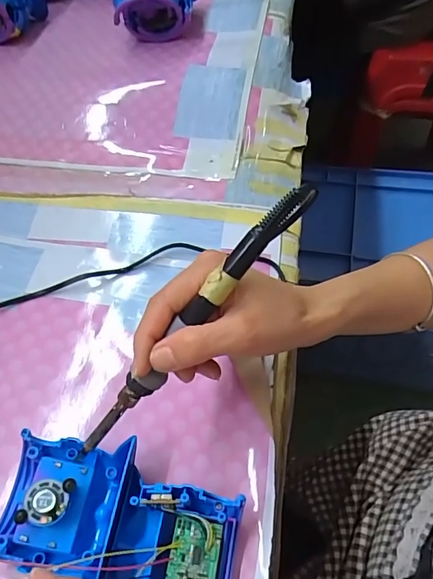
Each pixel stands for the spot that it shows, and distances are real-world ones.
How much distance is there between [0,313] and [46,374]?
7.9 centimetres

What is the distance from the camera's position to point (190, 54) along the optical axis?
0.561m

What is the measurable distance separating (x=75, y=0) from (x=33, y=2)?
0.239 ft

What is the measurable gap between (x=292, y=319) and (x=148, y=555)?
166mm

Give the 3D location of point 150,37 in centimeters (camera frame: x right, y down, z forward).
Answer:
(-8.4, -31.3, 58.0)

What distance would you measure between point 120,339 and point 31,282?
0.108 metres

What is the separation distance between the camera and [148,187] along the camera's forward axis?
18.54 inches

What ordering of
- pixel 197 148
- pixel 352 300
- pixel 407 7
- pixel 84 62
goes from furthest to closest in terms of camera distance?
pixel 407 7, pixel 84 62, pixel 197 148, pixel 352 300

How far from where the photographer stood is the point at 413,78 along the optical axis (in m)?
1.031

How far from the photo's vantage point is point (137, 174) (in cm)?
48.2

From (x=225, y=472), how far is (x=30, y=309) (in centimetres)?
22.0

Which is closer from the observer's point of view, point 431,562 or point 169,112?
point 431,562

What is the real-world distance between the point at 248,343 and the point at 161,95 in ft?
1.240

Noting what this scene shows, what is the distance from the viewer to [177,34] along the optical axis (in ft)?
1.889

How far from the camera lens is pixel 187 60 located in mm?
549

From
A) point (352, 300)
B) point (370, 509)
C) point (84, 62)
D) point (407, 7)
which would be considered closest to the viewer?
point (352, 300)

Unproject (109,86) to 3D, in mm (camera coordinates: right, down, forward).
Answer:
(-125, -232, 530)

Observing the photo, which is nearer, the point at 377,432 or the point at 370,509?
the point at 370,509

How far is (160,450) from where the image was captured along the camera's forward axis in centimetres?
32.0

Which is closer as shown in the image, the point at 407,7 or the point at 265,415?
the point at 265,415

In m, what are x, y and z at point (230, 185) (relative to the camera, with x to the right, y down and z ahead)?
(0.014, -0.104, 0.466)

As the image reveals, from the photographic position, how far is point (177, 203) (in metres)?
0.449

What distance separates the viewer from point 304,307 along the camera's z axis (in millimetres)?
276
